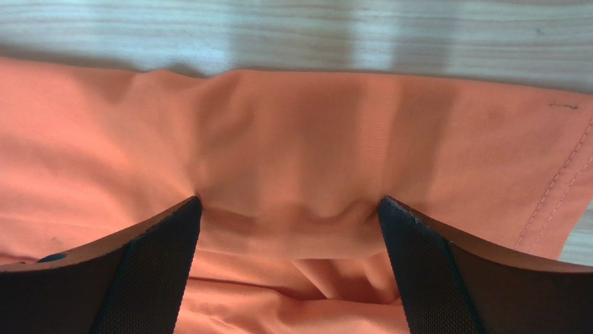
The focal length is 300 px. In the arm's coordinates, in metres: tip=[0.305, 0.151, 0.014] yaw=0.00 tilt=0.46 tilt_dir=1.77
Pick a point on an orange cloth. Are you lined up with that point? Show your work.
Orange cloth: pixel (291, 146)
Going straight down, the gripper lands at: (291, 200)
Offset right in the image ≈ 0.000 m
Offset up in the image ≈ 0.029 m
Image right, in the arm's axes = (cos(yaw), sin(yaw)) = (cos(0.00), sin(0.00)) = (1.000, 0.000)
Image up, in the arm's axes = (-sin(yaw), cos(yaw)) = (0.000, 1.000)
Move = offset right × image right + offset up × image up = 0.000 × (1.000, 0.000) + 0.029 × (0.000, 1.000) = (0.000, 0.029) m
Goal = tip + move = (0.305, 0.151) + (0.000, 0.029) = (0.305, 0.180) m
Distance to move = √(0.000² + 0.029²) = 0.029 m
Lined up (within 0.02 m)? 0.029 ≥ 0.02, so no
